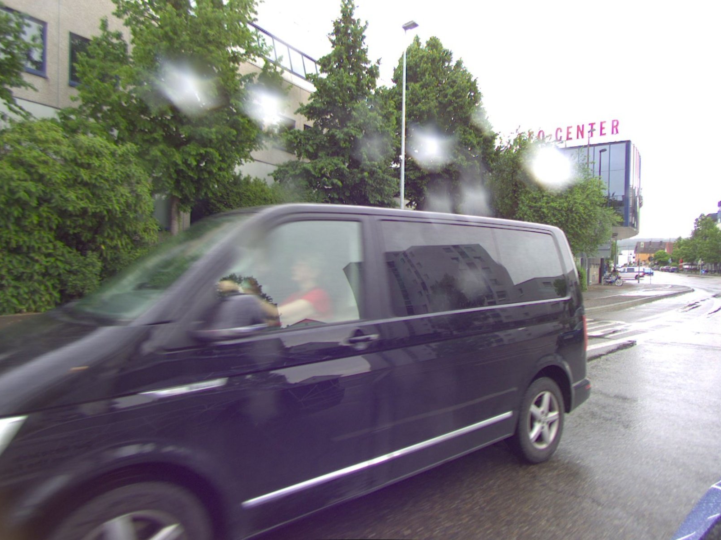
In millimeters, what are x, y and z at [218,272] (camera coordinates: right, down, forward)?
(-663, 9, 2102)

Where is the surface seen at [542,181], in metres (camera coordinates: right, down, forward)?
(11.27, -5.32, 27.51)

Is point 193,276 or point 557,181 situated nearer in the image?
point 193,276

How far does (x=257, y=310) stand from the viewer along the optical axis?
10.9ft

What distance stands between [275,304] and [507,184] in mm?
32023

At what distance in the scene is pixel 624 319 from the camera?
44.9 ft

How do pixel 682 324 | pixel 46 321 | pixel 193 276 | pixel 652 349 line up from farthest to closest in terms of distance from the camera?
pixel 682 324, pixel 652 349, pixel 46 321, pixel 193 276

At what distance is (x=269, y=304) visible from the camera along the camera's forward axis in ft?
10.8

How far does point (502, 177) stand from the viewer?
28114 millimetres

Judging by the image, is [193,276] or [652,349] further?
[652,349]

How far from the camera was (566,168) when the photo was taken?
2638cm

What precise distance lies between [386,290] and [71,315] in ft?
5.48

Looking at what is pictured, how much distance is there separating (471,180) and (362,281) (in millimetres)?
26918

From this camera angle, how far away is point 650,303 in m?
20.7

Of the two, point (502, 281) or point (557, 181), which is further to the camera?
point (557, 181)

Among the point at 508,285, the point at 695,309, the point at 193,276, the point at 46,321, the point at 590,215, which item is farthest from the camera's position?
the point at 590,215

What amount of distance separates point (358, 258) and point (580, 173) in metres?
29.7

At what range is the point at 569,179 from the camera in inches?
1020

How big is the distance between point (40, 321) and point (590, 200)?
26.4m

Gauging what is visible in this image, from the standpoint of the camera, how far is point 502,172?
2880 centimetres

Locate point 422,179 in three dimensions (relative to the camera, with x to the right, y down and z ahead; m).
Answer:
(3.63, -5.11, 26.01)

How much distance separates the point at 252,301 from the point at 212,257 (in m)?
1.33

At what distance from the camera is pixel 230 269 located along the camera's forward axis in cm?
215
